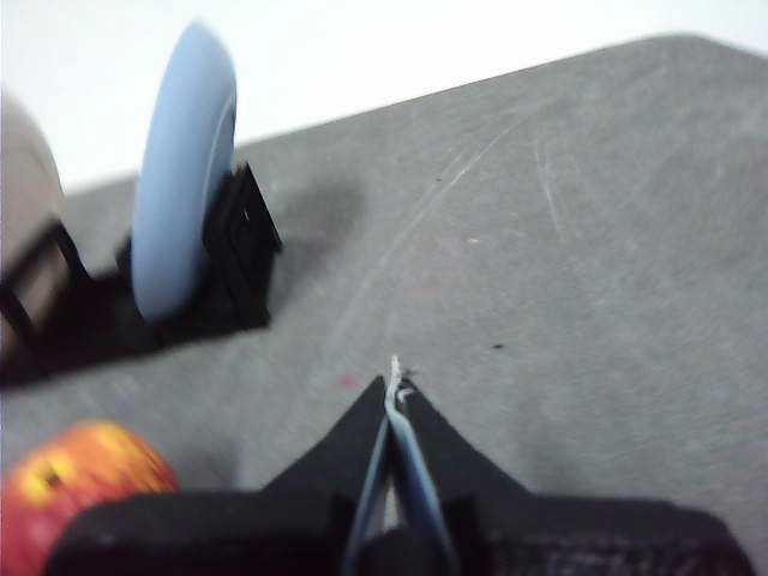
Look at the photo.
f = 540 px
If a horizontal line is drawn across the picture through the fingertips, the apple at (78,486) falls below it.
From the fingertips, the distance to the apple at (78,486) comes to 0.16 m.
